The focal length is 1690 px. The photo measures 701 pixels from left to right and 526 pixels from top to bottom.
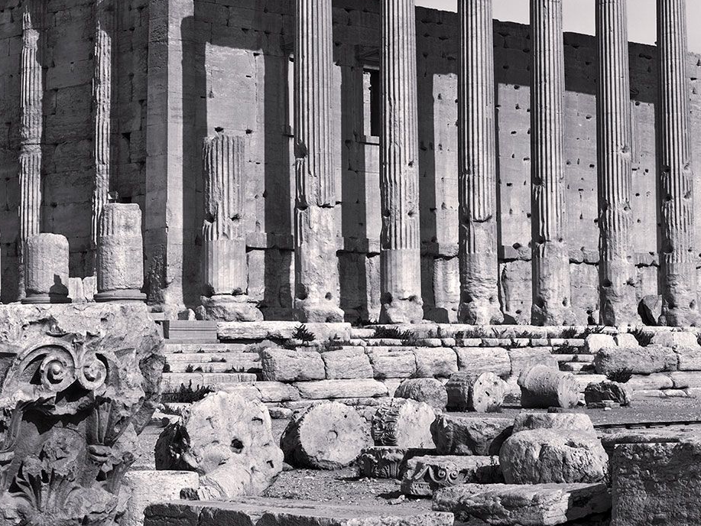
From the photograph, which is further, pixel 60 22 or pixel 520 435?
pixel 60 22

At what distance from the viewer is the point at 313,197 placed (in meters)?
26.1

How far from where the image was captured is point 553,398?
17518 mm

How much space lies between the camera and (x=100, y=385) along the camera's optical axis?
6.23m

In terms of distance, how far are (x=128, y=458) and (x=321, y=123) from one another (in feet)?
65.6

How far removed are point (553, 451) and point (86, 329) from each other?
511cm

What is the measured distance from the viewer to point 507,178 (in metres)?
32.9

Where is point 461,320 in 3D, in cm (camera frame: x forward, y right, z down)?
(2780, 182, 95)

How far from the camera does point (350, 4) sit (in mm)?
30776

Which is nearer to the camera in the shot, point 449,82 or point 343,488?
point 343,488

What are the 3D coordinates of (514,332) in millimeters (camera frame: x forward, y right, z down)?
(26019, 2527, 1062)

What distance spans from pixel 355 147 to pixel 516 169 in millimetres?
4220

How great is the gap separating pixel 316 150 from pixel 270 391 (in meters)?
9.51

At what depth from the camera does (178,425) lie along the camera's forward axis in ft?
37.0

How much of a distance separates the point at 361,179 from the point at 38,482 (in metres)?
24.4

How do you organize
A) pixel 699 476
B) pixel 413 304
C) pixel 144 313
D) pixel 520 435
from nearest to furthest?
pixel 144 313
pixel 699 476
pixel 520 435
pixel 413 304

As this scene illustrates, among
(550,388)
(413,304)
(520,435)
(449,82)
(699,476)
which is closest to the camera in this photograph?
(699,476)

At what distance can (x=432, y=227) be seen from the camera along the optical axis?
102 feet

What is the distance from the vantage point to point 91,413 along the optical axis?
20.6ft

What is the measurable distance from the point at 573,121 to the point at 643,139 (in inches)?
99.8

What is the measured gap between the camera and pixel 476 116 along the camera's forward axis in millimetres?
28198

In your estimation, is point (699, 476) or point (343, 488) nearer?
point (699, 476)

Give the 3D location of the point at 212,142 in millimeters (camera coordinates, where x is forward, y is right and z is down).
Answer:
(25560, -2080, -1821)
